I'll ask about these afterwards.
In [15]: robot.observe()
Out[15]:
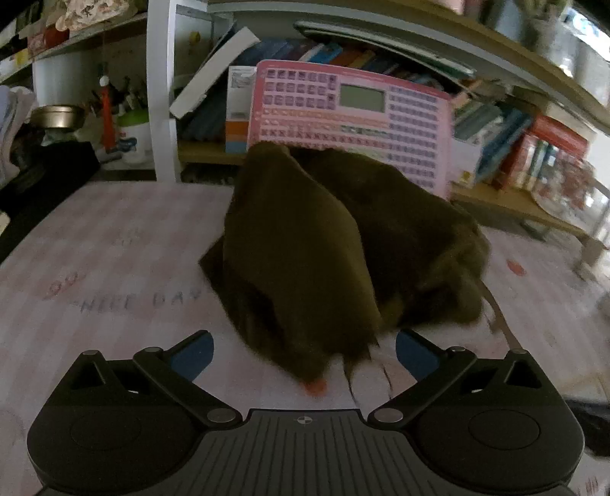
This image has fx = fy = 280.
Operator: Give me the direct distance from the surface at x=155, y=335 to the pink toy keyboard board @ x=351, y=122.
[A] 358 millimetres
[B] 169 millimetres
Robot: [A] 358 millimetres
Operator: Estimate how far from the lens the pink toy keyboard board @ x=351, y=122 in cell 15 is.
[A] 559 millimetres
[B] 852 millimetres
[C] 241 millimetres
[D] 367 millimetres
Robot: [D] 367 millimetres
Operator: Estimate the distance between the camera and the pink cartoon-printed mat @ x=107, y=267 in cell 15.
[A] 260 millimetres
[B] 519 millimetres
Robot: [A] 260 millimetres
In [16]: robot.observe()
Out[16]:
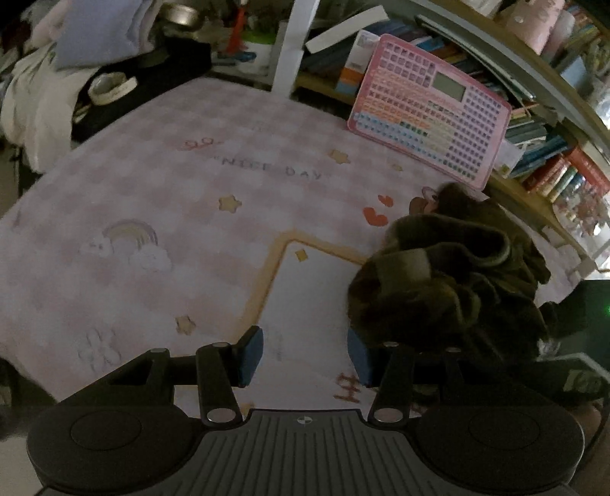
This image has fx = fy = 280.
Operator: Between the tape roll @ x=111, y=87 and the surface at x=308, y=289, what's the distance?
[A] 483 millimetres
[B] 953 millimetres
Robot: [A] 483 millimetres
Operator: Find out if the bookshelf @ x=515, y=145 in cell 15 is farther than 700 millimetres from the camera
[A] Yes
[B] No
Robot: [B] No
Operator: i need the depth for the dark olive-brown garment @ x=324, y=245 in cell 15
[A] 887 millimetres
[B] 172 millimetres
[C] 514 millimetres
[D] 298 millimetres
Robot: [B] 172 millimetres
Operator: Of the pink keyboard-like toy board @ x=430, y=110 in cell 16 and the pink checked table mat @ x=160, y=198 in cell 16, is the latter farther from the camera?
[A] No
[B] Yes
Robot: [A] No
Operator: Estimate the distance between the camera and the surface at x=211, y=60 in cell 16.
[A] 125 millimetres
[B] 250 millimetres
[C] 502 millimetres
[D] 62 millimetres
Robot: [C] 502 millimetres
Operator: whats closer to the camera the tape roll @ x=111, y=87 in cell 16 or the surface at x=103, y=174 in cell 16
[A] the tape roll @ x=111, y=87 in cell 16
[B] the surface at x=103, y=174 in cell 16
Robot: [B] the surface at x=103, y=174 in cell 16
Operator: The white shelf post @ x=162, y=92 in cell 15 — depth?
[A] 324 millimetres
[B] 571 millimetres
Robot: [A] 324 millimetres
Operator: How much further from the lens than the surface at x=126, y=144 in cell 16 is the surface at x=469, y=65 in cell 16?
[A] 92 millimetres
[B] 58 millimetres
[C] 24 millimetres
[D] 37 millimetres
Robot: [A] 92 millimetres
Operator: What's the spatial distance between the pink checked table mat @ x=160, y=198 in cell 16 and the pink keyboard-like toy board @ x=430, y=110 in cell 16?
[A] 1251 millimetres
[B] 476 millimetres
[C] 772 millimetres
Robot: [B] 476 millimetres
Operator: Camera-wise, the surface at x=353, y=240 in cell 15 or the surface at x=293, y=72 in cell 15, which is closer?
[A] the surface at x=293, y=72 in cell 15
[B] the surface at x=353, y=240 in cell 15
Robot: [B] the surface at x=353, y=240 in cell 15
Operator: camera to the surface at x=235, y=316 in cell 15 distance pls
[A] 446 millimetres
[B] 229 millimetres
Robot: [B] 229 millimetres
